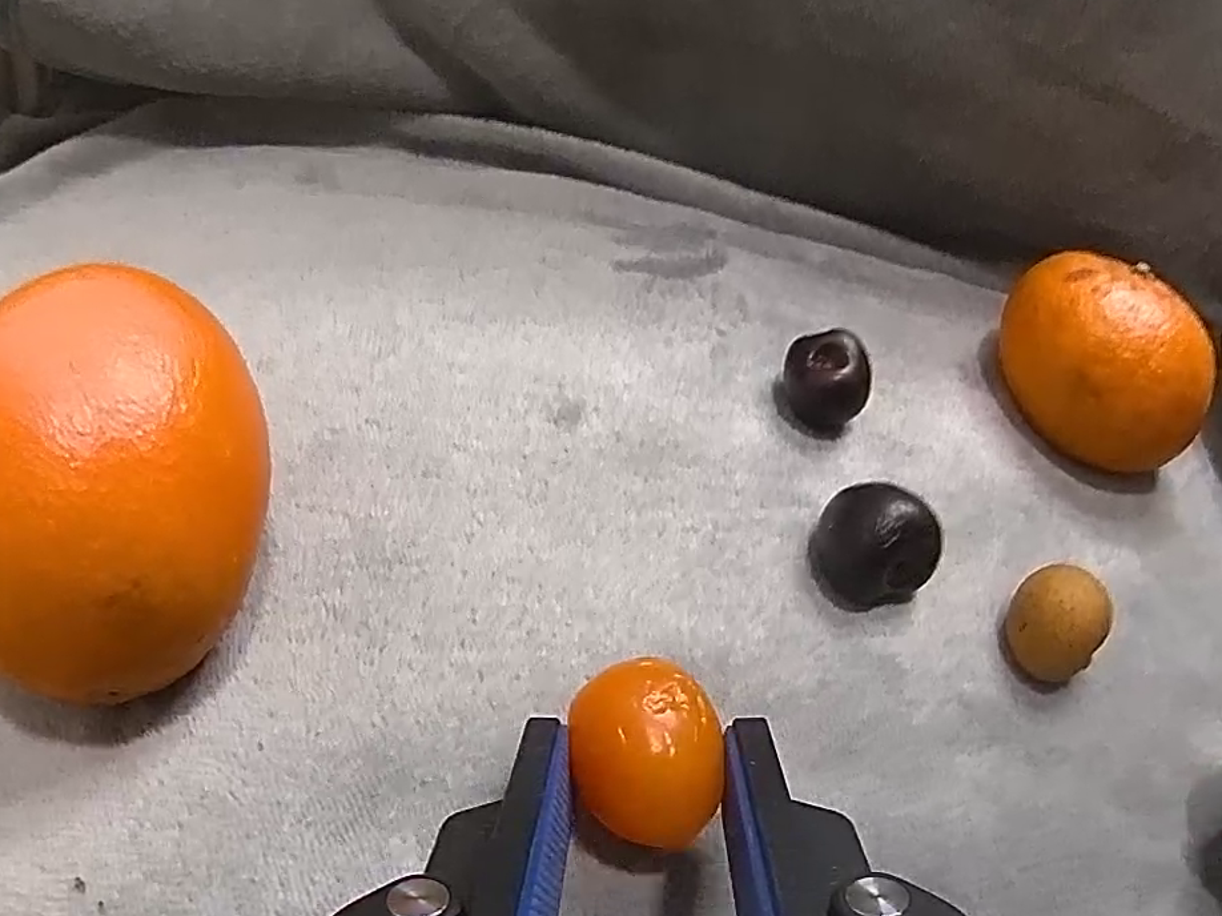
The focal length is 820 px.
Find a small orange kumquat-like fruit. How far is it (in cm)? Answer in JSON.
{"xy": [644, 768], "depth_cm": 11.2}
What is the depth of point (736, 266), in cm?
23.9
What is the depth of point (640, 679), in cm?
11.9
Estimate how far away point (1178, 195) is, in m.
0.246
